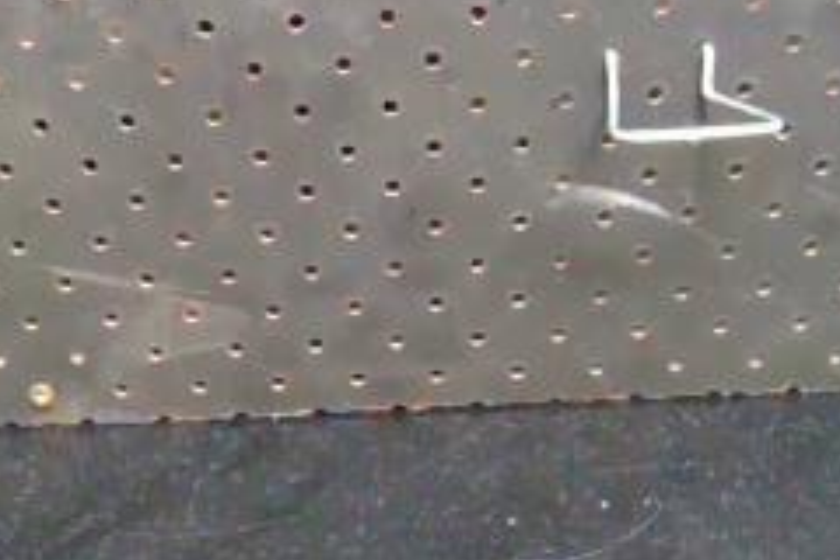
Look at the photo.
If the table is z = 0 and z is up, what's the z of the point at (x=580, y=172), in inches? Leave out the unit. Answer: 3.2
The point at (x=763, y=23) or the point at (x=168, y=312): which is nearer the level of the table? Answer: point at (x=168, y=312)
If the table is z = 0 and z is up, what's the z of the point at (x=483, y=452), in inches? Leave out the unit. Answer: 0.0
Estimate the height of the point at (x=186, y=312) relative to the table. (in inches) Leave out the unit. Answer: 1.6
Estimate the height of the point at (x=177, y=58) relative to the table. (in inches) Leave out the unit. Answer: 4.8
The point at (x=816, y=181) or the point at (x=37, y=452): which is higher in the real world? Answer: point at (x=816, y=181)
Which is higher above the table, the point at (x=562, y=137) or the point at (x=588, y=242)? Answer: point at (x=562, y=137)
